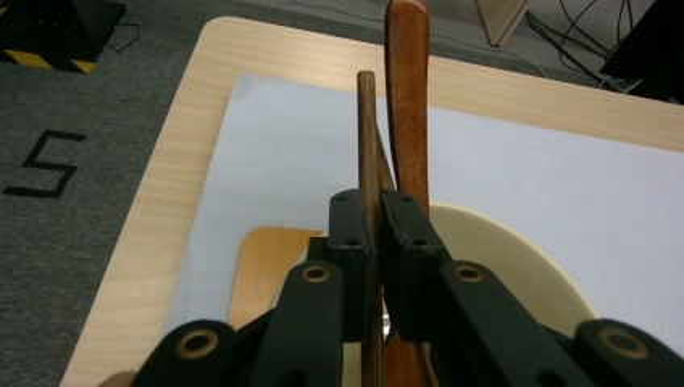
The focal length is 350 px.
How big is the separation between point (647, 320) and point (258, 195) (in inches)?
9.58

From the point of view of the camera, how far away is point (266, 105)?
0.783 feet

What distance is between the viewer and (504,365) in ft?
0.160

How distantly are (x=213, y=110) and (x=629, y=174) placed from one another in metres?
0.326

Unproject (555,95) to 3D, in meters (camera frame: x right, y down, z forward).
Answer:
(0.215, -0.098, 0.347)

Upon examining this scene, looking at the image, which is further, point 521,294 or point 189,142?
point 189,142

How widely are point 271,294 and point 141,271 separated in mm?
75

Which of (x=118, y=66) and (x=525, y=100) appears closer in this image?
(x=525, y=100)

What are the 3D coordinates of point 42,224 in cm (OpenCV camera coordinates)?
(-68.0, 7.0, 79.1)

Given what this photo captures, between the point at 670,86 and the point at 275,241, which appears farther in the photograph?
the point at 670,86

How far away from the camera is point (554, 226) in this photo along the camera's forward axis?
0.763 feet

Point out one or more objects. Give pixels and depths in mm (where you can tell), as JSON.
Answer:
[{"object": "chopstick", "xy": [368, 145]}, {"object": "spoon handle", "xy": [407, 105], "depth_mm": 127}]

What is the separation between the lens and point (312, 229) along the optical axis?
7.70 inches

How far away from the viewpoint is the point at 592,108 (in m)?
0.348

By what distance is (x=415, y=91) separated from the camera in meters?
0.127

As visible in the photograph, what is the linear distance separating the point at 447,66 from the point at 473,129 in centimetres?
10.1

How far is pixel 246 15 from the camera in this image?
4.424 feet

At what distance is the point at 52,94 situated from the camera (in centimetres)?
97.9
